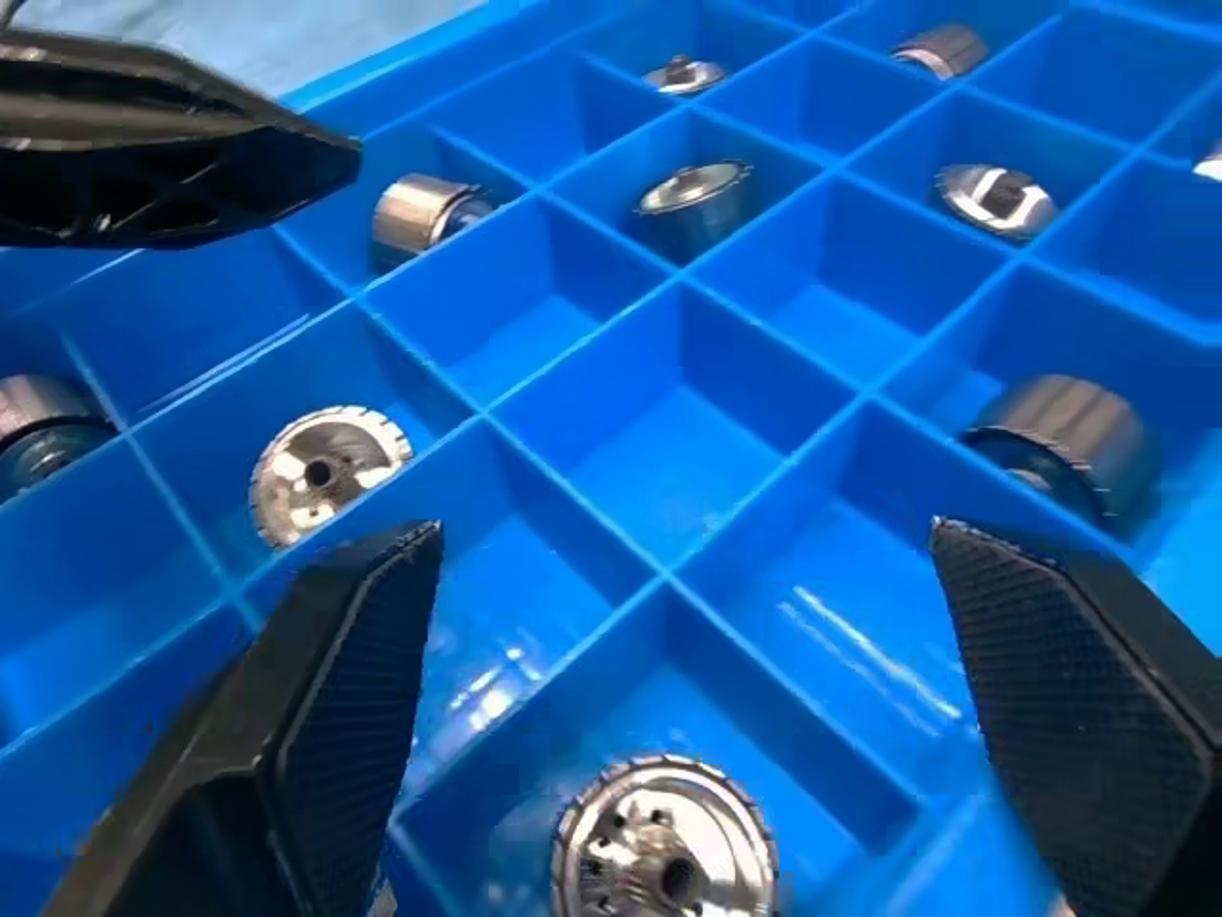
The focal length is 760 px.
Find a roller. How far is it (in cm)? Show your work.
Location: (663, 849)
Edge pixels: (554, 835), (770, 835)
Size in pixels = 770 - 554 = 216 px
Physical size ≈ 3.6 cm
Depth = focal length · physical size / size in pixels = 760 · 3.6 / 216 = 12.7 cm
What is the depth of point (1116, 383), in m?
0.17
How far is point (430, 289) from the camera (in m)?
0.20
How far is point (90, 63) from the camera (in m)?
0.10
